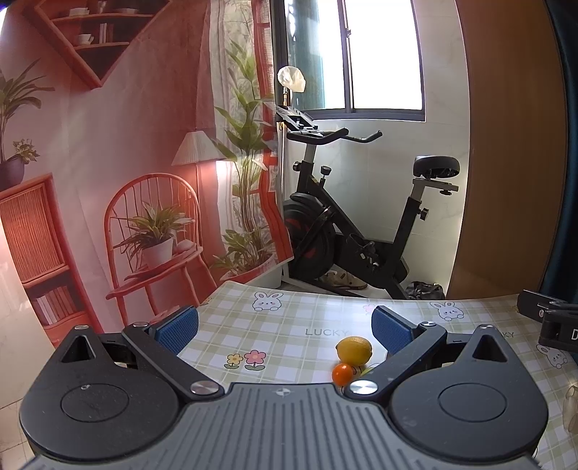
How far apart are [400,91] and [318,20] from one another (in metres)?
0.863

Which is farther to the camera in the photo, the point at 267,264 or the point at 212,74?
the point at 267,264

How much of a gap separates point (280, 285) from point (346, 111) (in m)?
1.156

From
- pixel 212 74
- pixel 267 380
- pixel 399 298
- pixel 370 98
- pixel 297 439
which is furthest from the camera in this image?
pixel 370 98

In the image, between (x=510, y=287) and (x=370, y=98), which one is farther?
(x=370, y=98)

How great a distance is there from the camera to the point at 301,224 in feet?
4.512

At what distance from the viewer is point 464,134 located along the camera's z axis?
1113 mm

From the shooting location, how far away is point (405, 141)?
1.267m

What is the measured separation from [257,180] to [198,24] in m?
0.731

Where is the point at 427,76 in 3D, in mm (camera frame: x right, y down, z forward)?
(867, -1028, 1254)

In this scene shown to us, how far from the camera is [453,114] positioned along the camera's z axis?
3.975ft

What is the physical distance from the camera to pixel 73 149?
55.3 cm

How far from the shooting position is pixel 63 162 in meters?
0.537

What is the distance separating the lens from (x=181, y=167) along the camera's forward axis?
2.750 feet

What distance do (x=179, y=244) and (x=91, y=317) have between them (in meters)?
0.409

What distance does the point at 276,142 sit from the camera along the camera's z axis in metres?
1.203

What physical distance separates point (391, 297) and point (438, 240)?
14.69 inches

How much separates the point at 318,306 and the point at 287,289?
929 millimetres

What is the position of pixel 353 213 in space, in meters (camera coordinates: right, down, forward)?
(0.375, -0.172, 1.461)

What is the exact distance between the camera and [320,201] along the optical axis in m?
1.277

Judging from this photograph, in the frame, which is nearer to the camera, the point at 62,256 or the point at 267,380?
the point at 267,380

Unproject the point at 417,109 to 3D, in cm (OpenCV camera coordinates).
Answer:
(80.3, -82.9, 136.3)

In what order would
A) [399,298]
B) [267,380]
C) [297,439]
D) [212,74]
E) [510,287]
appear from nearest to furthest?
1. [297,439]
2. [267,380]
3. [510,287]
4. [212,74]
5. [399,298]
